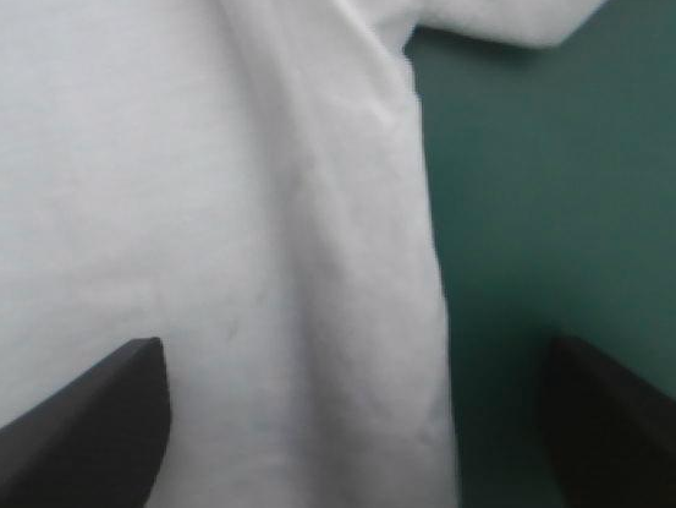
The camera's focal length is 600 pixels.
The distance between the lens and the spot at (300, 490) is 132 mm.
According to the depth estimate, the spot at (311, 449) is 131 mm from the camera.
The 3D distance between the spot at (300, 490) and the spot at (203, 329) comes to 40 mm.
